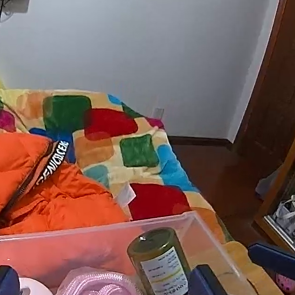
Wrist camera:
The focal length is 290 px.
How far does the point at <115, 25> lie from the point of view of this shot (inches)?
66.2in
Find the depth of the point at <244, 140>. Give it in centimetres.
248.8cm
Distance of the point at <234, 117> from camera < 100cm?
no
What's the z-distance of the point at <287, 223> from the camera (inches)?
57.6in
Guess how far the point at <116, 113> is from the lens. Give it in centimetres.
89.5cm
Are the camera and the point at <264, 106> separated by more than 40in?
yes
